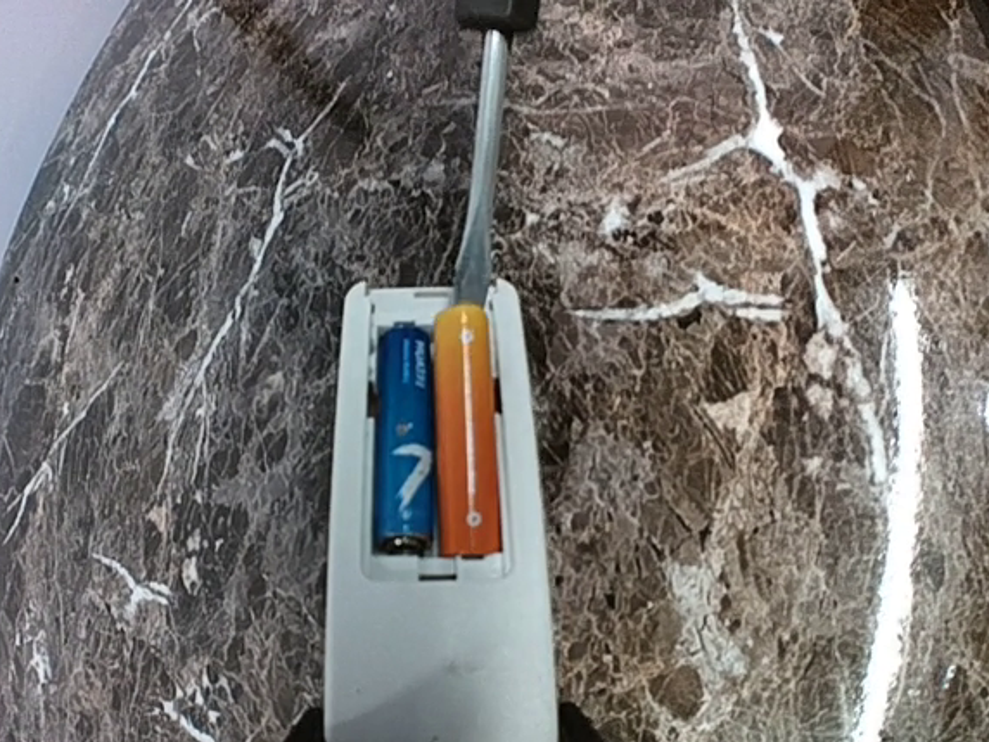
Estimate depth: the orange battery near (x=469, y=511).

9.7 centimeters

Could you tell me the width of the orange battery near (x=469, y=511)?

1.0 centimeters

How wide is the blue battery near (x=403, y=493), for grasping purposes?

1.0 centimeters

